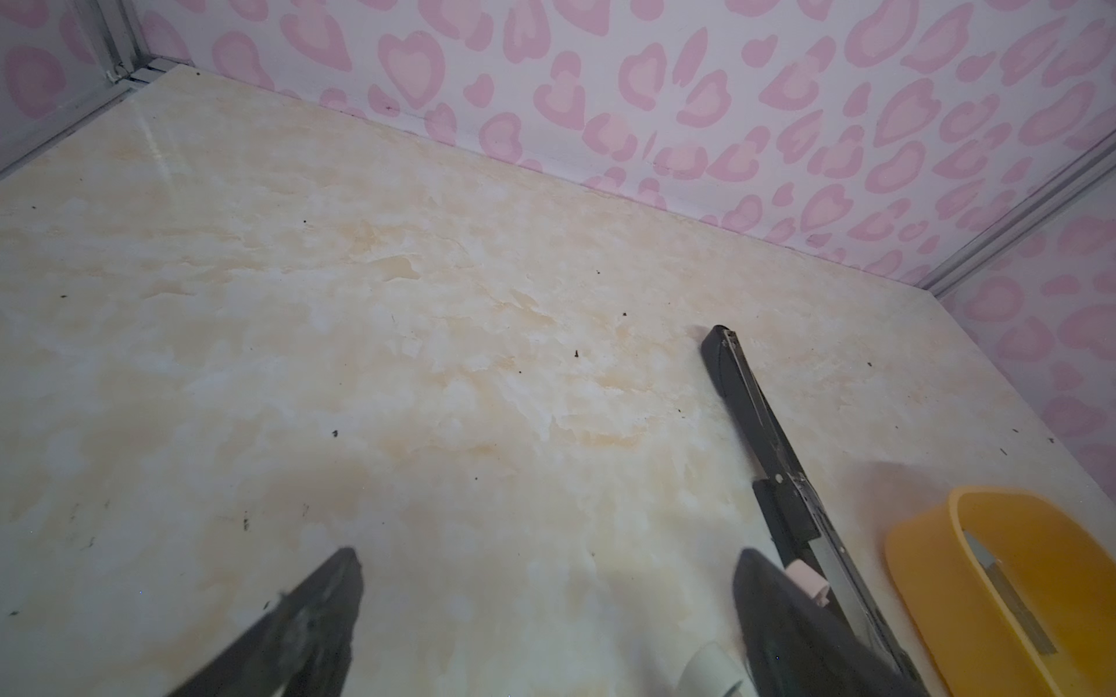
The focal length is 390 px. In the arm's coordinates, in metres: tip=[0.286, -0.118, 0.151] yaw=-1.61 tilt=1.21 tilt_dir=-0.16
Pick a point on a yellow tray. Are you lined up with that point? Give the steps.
Yellow tray: at (986, 647)
Where the gripper would land, going straight down: (450, 647)
Error right in the image ≈ 0.322 m
Error up in the image ≈ 0.004 m
Image right, in the arm's axes = (cos(yaw), sin(yaw)) = (cos(-1.61), sin(-1.61)) = (-0.039, -0.999)
Image up, in the arm's axes = (-sin(yaw), cos(yaw)) = (0.999, -0.039)
Move = error right × image right + error up × image up = 0.322 × (-0.039, -0.999) + 0.004 × (0.999, -0.039) = (-0.009, -0.322) m
New position = tip + move = (0.286, -0.118) + (-0.009, -0.322) = (0.277, -0.440) m
Length of the move = √((-0.009)² + (-0.322)²) = 0.322 m
Lined up (within 0.02 m)? 0.322 ≥ 0.02, so no
